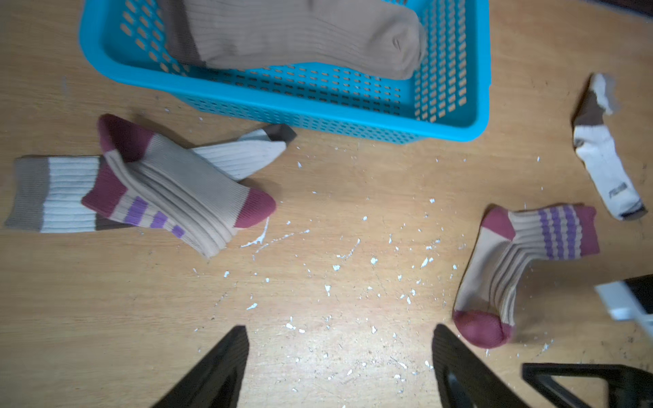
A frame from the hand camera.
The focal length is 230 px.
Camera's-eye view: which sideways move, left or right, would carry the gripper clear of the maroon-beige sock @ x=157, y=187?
right
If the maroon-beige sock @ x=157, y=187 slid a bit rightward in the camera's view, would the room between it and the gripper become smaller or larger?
smaller
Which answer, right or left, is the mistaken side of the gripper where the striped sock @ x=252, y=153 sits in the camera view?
right
